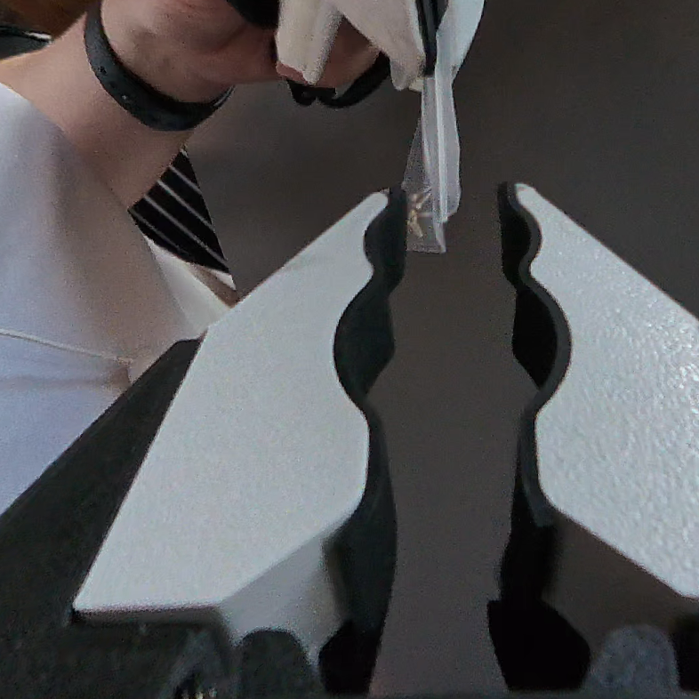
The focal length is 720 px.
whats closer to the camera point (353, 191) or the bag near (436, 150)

bag near (436, 150)

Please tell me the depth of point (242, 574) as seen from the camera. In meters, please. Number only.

0.072

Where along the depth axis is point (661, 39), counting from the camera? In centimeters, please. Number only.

20.2

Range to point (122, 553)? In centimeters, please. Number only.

7.6

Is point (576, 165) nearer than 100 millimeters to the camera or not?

No

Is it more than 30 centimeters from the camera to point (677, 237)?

No

